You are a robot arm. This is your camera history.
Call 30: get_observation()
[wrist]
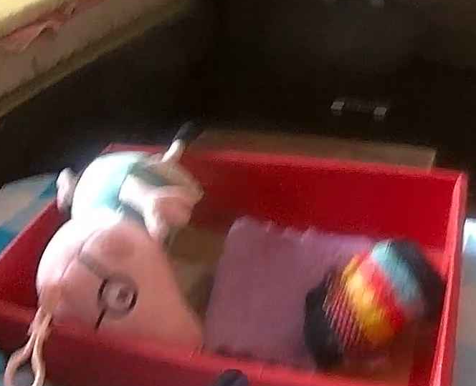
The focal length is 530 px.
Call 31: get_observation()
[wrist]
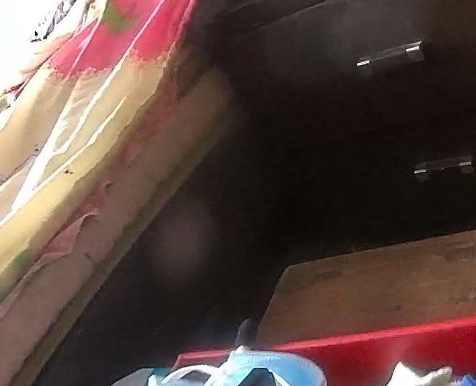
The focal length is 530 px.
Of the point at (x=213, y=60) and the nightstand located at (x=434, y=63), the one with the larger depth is the point at (x=213, y=60).
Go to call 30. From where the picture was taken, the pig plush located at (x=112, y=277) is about 273 millimeters away.
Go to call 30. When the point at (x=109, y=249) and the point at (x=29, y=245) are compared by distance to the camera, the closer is the point at (x=109, y=249).
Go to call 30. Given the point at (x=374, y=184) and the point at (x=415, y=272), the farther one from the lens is the point at (x=374, y=184).
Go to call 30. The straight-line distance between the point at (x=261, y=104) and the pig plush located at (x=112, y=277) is 676 millimeters.
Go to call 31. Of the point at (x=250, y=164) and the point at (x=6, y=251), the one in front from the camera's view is the point at (x=6, y=251).
